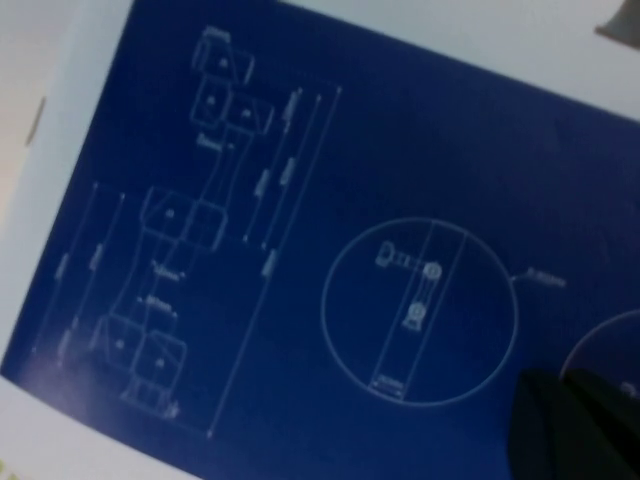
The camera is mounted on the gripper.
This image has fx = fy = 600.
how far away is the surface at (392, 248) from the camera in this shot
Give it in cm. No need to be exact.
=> 12 cm or so.
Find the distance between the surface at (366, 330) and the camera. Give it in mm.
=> Approximately 125 mm.
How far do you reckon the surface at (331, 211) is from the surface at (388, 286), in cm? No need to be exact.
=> They're about 2 cm apart.
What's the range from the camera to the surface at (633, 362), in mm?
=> 116 mm or so.
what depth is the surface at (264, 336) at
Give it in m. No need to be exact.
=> Approximately 0.13 m.
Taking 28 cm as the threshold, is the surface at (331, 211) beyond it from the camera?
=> No
